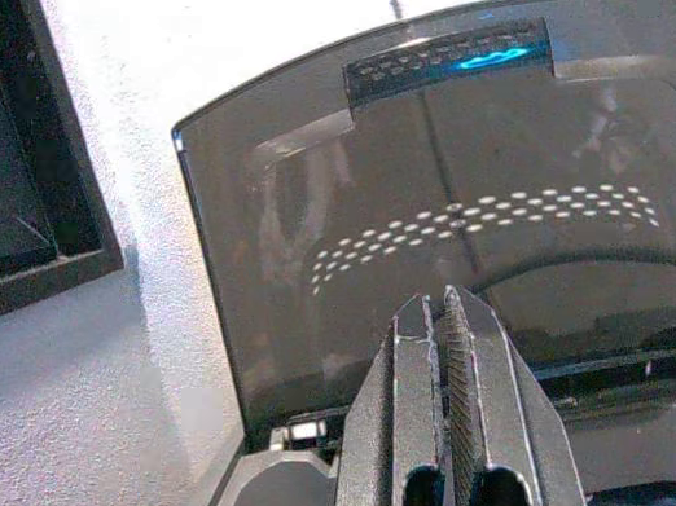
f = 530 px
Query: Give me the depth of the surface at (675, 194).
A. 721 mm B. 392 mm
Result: B
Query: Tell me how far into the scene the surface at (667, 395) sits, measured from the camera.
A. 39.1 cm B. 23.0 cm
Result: A
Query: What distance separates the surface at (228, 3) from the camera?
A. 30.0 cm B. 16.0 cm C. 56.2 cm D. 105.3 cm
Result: C
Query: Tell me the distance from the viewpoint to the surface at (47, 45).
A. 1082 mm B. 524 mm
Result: B
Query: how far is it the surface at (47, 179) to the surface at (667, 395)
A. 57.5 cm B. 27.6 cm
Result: A
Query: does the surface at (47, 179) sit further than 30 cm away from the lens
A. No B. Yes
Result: B
